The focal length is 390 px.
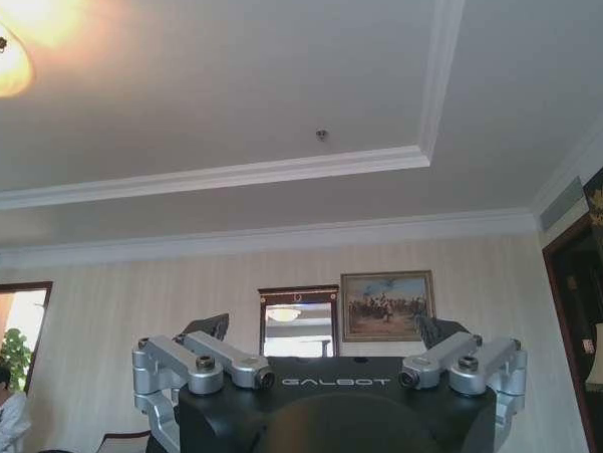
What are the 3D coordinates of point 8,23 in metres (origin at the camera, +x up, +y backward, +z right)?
(0.966, -1.881, -1.394)

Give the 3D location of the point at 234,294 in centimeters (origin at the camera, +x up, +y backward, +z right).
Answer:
(-66.8, -384.6, -65.5)

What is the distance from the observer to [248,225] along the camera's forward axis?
3882 mm

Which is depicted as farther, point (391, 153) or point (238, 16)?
point (391, 153)

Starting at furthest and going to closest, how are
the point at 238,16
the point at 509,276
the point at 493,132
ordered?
the point at 509,276
the point at 493,132
the point at 238,16

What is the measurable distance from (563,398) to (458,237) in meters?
1.50

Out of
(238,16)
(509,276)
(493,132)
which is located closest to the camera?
(238,16)

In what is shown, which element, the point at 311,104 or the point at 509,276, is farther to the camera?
the point at 509,276

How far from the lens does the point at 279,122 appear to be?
2570 millimetres

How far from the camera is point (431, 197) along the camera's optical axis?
335.9 cm

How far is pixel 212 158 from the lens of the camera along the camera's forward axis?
296.1cm

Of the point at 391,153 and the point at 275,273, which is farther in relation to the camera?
the point at 275,273

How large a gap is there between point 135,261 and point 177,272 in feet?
1.70

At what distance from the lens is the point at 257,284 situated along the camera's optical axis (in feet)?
12.59

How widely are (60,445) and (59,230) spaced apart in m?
2.04

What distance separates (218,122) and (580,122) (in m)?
2.27

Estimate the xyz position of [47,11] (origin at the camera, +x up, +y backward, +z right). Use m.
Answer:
(0.995, -1.825, -1.174)

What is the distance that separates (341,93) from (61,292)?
3.74 m

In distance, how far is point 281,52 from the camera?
204.6 centimetres

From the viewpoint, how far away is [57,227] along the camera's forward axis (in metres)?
3.90

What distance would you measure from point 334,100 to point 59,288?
3.69 m

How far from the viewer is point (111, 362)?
3.82m

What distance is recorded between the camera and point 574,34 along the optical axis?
1.83 meters
